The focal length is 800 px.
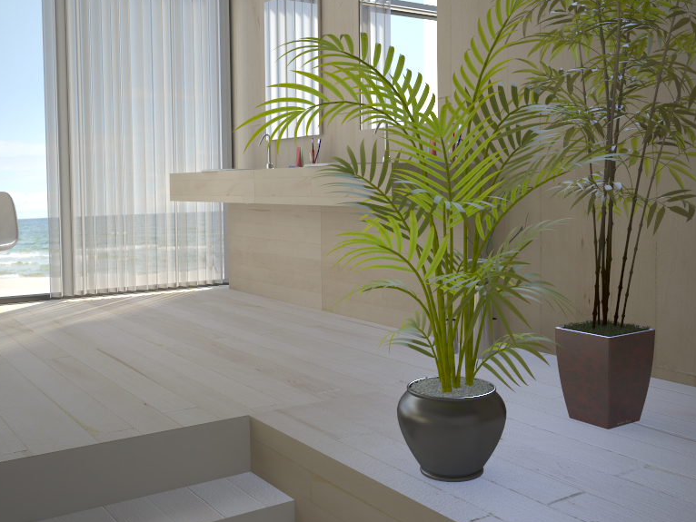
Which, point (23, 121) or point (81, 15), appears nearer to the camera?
point (81, 15)

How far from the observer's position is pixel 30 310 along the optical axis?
4605mm

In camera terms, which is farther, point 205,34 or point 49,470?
point 205,34

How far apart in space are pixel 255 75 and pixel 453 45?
1992 mm

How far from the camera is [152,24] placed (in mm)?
5155

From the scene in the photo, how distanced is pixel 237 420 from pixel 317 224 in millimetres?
2119

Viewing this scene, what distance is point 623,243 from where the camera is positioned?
9.47 ft

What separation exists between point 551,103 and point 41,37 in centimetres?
1314

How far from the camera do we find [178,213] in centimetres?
535

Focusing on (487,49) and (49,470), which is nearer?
(487,49)

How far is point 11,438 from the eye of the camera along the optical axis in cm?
227

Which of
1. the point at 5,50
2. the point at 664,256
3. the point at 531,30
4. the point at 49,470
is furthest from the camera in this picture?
the point at 5,50

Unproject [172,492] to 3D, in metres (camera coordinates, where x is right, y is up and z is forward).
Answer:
(-0.49, -0.65, 2.32)

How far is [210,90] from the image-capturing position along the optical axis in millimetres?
5400

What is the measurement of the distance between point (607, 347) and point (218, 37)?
3.98 meters

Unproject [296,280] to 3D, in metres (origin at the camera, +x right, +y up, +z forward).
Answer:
(-0.30, -0.11, 4.67)

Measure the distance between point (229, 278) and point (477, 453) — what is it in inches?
149

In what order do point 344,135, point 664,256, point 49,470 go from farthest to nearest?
point 344,135 > point 664,256 > point 49,470

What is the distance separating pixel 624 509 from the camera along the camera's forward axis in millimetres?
1696

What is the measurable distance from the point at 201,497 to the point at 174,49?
12.1 feet

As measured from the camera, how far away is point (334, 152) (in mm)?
4493

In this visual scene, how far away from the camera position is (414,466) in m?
1.99

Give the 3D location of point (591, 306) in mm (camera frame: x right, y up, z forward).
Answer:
(926, -172, 3031)
